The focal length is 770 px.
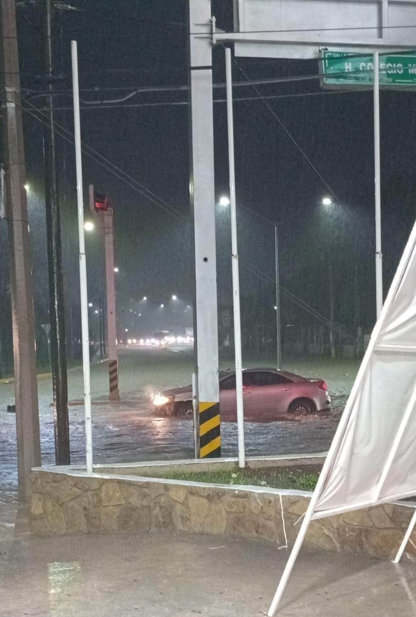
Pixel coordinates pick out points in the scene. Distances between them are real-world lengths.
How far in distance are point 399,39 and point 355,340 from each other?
44.2 metres

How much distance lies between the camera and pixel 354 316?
203ft

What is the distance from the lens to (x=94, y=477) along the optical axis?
745 cm

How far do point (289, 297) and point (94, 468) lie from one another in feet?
199

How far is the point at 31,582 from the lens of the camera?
600 cm

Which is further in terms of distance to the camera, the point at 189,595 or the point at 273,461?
the point at 273,461

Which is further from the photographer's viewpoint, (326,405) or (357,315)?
(357,315)

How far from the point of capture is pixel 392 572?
581cm

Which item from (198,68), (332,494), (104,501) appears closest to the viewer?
(332,494)

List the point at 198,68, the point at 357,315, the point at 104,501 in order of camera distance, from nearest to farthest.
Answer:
the point at 104,501 < the point at 198,68 < the point at 357,315

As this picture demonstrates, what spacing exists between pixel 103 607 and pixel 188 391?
13.4m

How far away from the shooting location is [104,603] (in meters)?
5.41

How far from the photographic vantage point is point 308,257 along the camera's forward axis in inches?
2465

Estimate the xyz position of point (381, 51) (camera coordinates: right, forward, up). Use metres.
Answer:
(2.21, 9.88, 3.27)

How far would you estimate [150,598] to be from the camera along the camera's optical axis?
18.0 ft

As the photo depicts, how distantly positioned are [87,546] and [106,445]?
298 inches

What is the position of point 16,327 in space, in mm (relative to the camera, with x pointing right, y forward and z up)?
(-2342, 9443, -236)

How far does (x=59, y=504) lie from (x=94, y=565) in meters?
1.33

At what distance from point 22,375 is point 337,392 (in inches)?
585

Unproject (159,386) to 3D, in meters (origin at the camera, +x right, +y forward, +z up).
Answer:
(-1.69, 27.20, -2.74)

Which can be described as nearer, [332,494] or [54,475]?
[332,494]

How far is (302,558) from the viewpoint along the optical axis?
20.6ft

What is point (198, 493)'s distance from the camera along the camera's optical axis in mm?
7044
